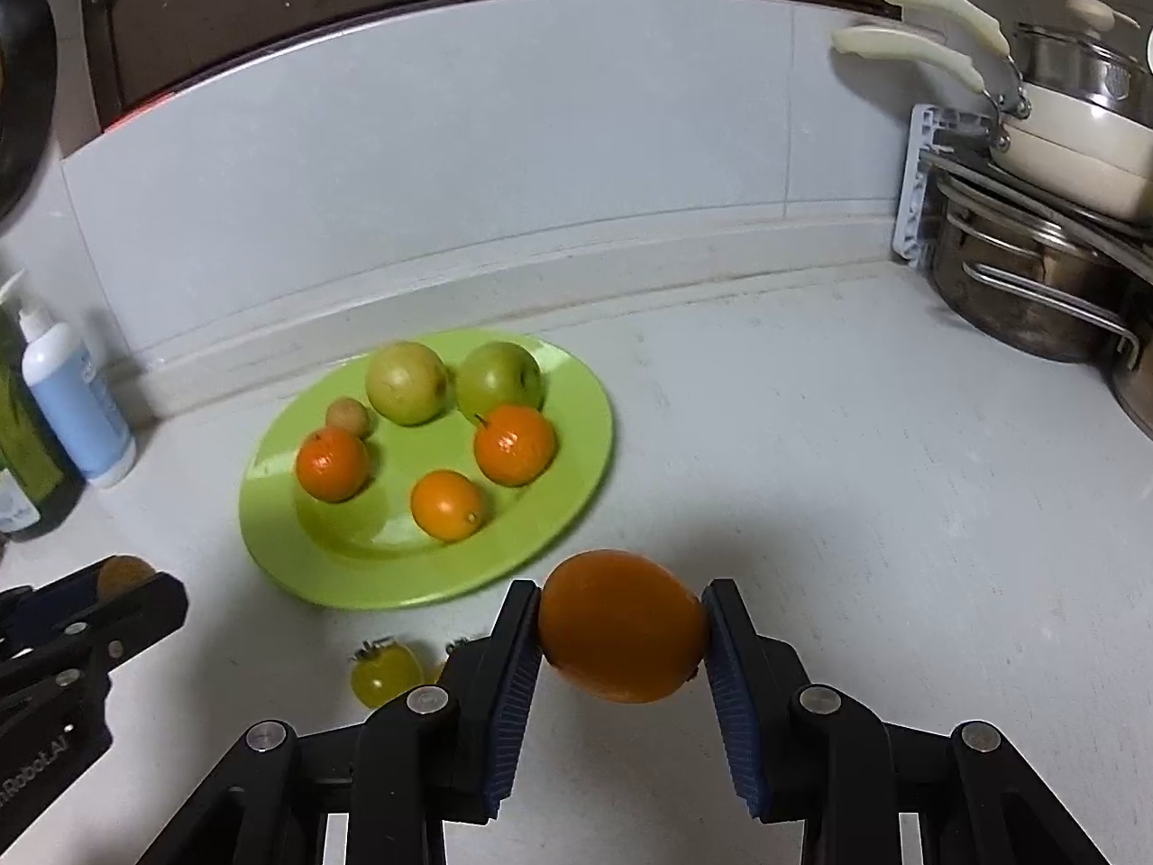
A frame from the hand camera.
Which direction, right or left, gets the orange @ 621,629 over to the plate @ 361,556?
left
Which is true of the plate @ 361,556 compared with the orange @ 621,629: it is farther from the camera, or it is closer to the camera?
farther
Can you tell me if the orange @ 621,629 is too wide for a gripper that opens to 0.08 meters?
no
